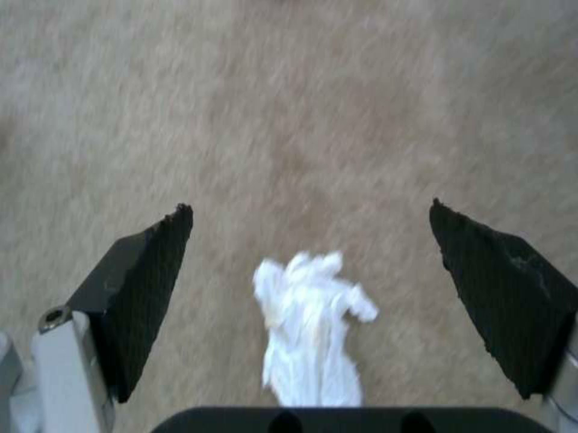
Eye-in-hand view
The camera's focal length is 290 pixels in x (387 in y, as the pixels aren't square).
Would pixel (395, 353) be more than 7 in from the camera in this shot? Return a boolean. True
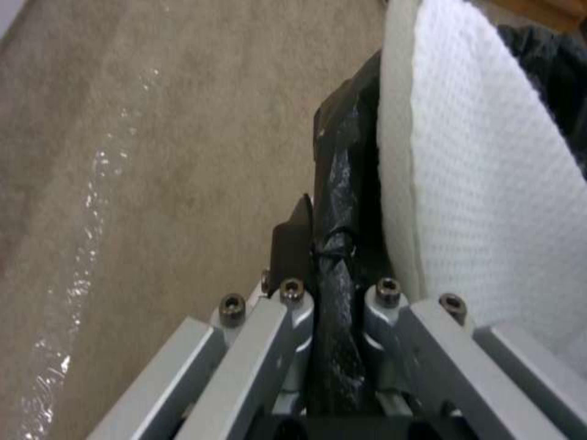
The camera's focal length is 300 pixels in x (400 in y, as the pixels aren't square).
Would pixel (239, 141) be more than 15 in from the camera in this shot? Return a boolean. True
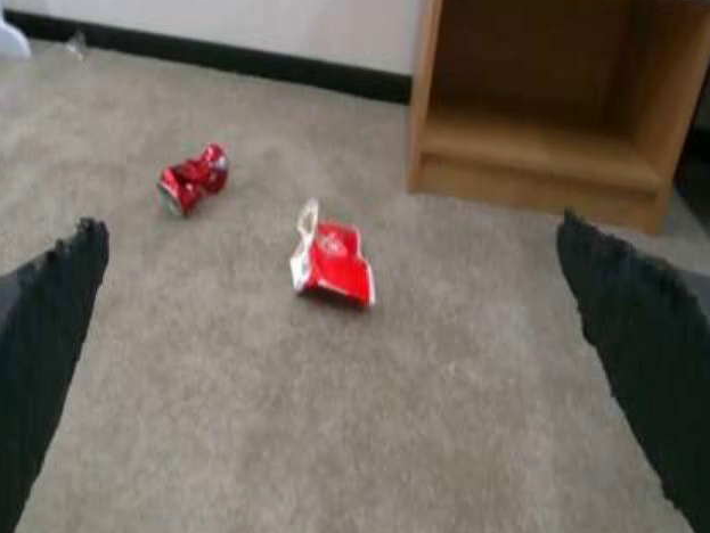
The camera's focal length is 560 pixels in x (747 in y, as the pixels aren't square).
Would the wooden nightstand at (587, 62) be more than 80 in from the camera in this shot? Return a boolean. False
